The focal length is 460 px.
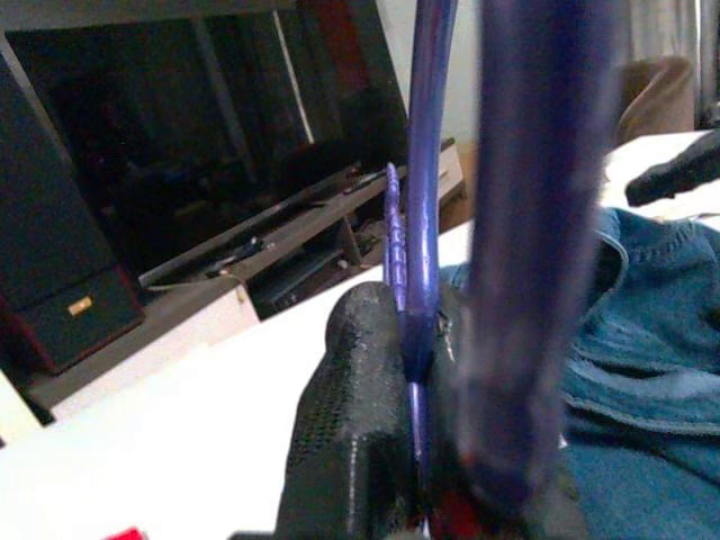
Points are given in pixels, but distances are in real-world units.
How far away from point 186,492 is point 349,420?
0.377 meters

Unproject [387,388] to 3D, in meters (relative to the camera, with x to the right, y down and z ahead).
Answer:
(0.003, 0.016, 0.063)

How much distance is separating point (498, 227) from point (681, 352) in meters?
0.272

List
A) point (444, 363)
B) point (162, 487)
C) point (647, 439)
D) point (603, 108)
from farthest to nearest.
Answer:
1. point (162, 487)
2. point (647, 439)
3. point (444, 363)
4. point (603, 108)

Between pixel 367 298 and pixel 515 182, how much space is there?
3.5 cm

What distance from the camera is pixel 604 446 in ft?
0.723

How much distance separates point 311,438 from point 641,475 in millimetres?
206

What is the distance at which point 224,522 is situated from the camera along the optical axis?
12.63 inches

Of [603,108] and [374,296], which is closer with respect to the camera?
[603,108]

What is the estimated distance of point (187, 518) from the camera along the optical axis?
1.119 feet

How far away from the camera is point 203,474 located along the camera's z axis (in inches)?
15.11

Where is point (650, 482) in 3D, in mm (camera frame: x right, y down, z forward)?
(125, 92, 199)

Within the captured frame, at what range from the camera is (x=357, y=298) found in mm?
79

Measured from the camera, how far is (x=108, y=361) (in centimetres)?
103.9

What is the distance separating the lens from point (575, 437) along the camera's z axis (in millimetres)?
229

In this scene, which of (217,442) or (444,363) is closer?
(444,363)

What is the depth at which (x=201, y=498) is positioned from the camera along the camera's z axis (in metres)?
0.355

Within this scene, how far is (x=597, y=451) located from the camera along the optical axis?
0.219 m

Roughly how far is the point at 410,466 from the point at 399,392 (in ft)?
0.033

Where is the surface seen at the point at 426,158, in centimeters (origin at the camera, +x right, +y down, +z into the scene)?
(1.0, -1.8, 7.5)

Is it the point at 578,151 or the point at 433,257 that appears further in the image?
the point at 433,257

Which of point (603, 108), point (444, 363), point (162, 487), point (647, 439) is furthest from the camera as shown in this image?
point (162, 487)
